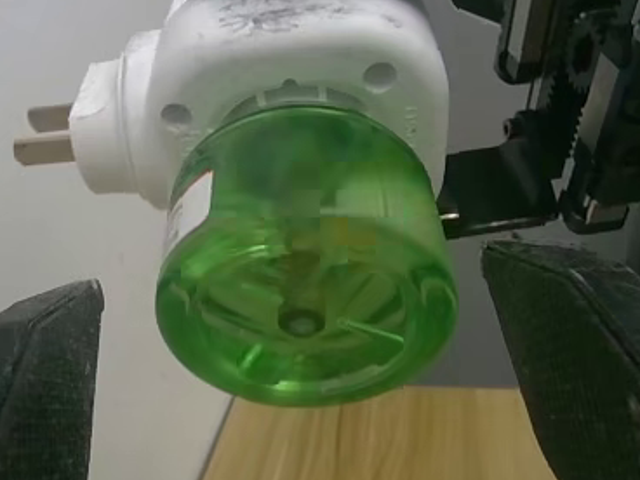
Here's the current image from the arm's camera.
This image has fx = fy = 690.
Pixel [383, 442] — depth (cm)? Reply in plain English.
I'd say 48.3cm.
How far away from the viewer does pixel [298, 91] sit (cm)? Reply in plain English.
Pixel [298, 91] sits about 10.6cm away.
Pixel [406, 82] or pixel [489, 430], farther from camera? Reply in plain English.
Pixel [489, 430] is more distant.
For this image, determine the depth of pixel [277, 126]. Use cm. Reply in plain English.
10.0cm or so.
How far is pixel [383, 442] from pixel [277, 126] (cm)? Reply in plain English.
Looks like 41.6cm.
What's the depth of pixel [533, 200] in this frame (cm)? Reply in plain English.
I'd estimate 14.9cm.
